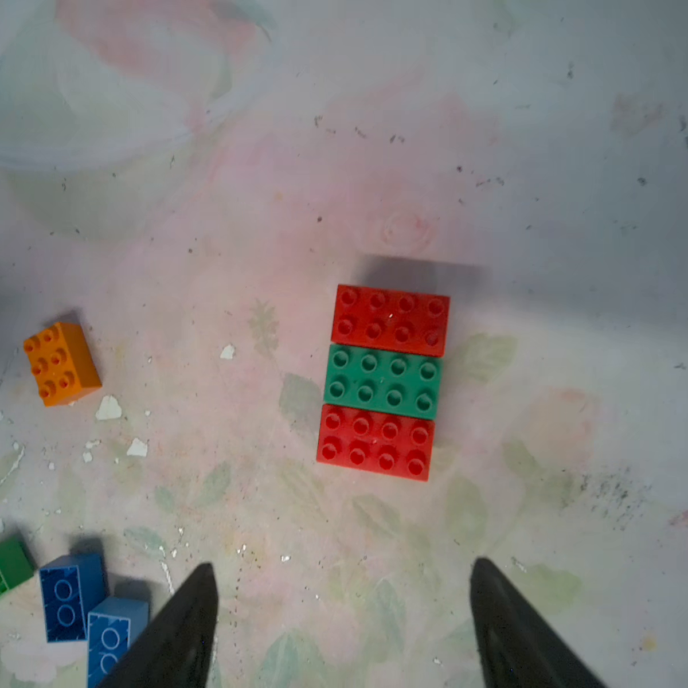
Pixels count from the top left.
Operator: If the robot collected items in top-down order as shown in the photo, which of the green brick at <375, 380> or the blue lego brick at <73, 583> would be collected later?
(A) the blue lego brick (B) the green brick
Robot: A
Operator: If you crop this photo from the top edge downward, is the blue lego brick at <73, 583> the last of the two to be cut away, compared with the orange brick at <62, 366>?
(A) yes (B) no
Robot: A
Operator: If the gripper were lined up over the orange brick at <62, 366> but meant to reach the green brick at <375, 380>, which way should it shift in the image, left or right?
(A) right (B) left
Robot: A
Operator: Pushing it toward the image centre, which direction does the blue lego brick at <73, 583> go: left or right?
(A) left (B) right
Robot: B
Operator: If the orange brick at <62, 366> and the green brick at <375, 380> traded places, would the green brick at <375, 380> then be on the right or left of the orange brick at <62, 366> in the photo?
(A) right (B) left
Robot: B
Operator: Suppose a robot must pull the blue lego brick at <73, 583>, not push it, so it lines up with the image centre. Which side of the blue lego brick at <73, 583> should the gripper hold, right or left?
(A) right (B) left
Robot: A
